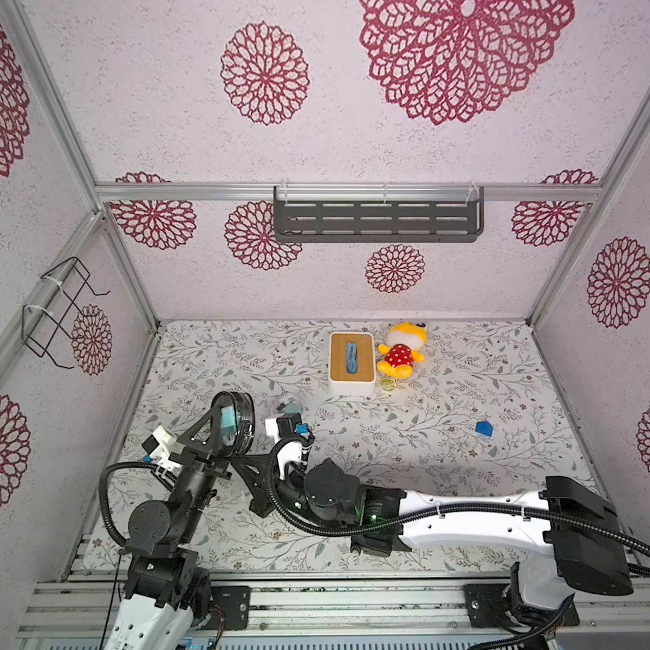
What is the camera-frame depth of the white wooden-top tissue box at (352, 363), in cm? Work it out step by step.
Edges: (352, 330), (352, 396)
Actual size ≈ 19.1 cm
Size in pixels = 396 - 330 = 66 px
Focal length ≈ 400 px
Distance = focal length * actual size / size in pixels = 400 * 19.1 / 66 = 115.8 cm
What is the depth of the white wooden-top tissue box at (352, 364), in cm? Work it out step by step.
Edges: (328, 364), (376, 364)
Actual size ≈ 12.8 cm
Size in pixels = 376 - 328 = 48 px
Distance = focal length * actual size / size in pixels = 400 * 12.8 / 48 = 106.7 cm
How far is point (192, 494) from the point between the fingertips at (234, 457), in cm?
8.1
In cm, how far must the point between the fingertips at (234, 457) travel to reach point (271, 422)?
11.3
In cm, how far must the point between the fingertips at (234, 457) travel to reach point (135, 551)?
18.6
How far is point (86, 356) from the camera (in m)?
0.951
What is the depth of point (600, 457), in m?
0.993
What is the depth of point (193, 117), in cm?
83.8
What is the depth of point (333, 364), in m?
1.065
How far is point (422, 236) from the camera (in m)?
0.952
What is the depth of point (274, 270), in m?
1.139
